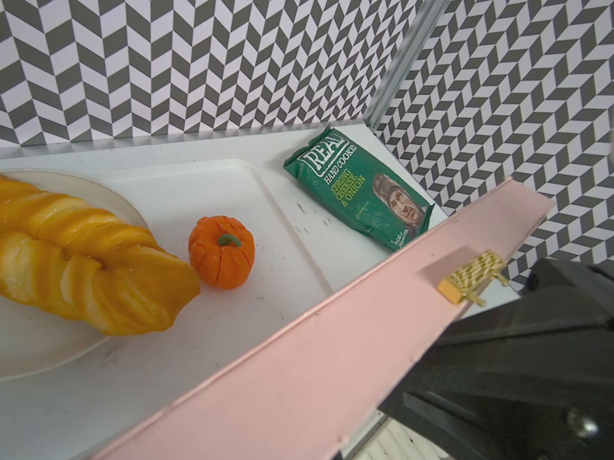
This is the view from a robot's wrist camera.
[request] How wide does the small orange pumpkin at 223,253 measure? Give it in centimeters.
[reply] 7.0 cm
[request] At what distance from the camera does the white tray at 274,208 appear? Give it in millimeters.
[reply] 441 mm
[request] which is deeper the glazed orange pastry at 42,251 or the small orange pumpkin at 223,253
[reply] the small orange pumpkin
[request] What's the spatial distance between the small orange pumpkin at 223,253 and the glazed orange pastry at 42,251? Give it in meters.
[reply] 0.150 m
